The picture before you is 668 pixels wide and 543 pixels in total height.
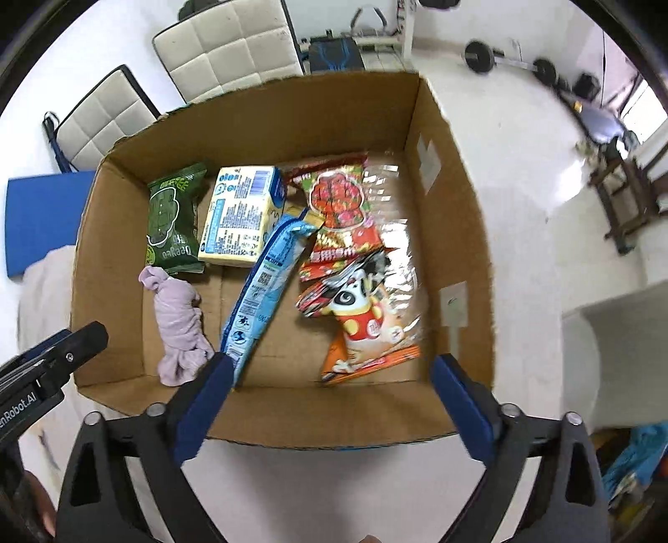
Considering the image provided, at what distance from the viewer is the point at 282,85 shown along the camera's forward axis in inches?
5.68

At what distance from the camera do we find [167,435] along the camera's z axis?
0.171 ft

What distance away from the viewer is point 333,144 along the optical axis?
209mm

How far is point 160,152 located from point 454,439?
347 mm

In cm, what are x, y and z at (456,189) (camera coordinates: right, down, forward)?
(6.9, -5.3, 12.8)

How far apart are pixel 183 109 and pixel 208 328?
7.49 inches

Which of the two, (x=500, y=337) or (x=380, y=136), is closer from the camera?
(x=500, y=337)

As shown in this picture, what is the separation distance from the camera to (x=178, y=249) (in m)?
0.193

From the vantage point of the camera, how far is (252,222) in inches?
7.17

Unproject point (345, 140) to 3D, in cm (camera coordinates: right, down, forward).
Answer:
(1.0, -12.6, 20.5)

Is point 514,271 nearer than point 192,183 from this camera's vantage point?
Yes

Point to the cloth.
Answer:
[178, 326]

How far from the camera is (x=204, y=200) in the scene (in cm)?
22.7

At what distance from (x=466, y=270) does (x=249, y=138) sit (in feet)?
0.664

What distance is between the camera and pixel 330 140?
0.205 m

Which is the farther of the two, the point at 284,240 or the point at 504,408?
the point at 284,240

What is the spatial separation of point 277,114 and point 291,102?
0.054 feet

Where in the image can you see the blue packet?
(267,284)

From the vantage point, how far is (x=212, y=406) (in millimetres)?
77
